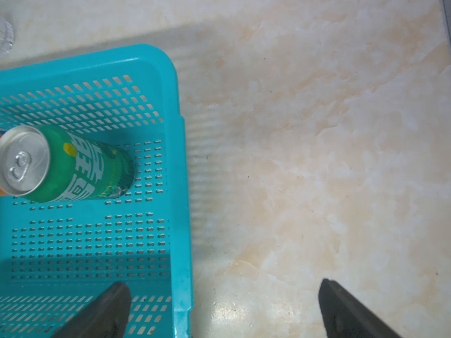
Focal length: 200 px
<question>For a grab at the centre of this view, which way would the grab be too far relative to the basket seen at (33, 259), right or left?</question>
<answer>right</answer>
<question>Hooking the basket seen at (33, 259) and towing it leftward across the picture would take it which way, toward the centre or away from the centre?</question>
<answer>away from the centre</answer>
